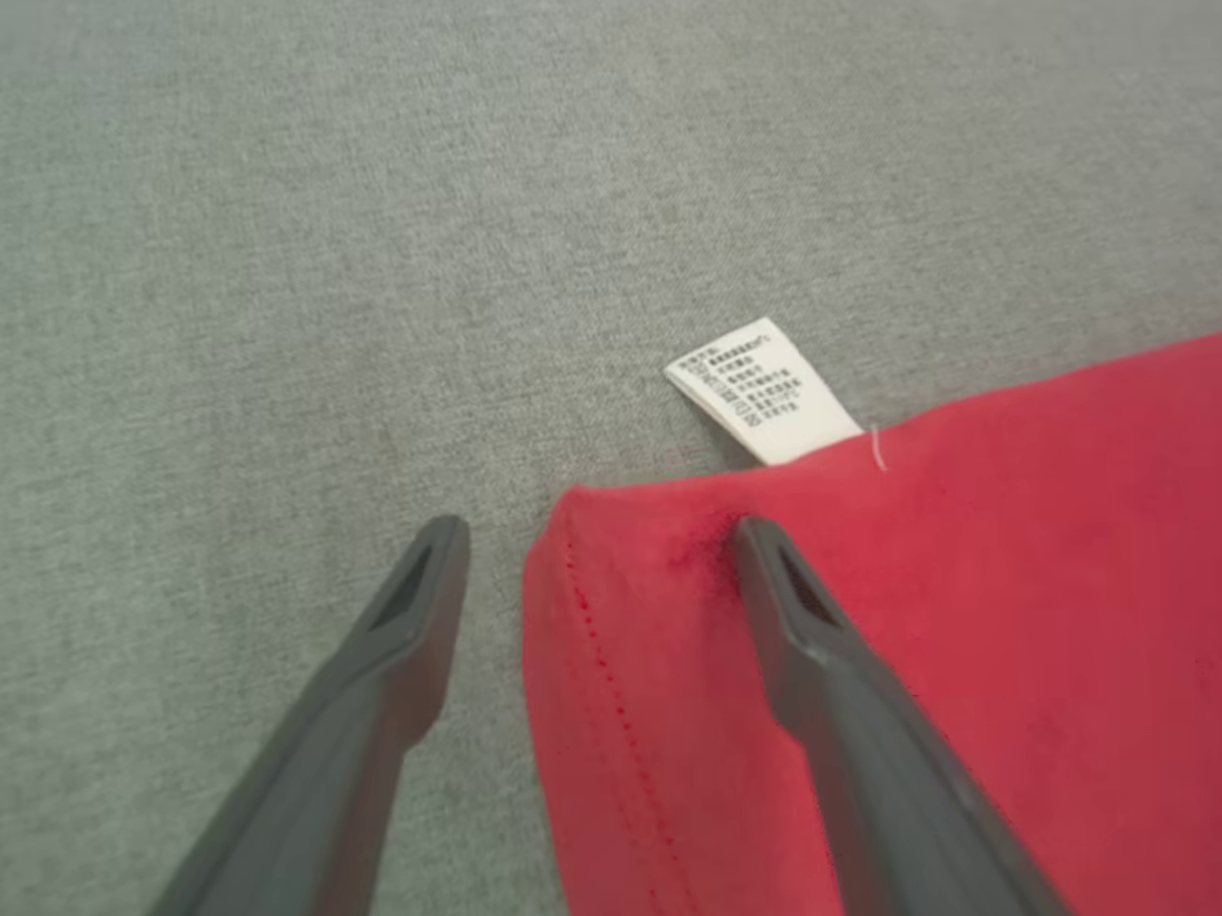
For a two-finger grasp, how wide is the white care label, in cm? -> 2.9cm
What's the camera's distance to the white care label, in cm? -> 12.9cm
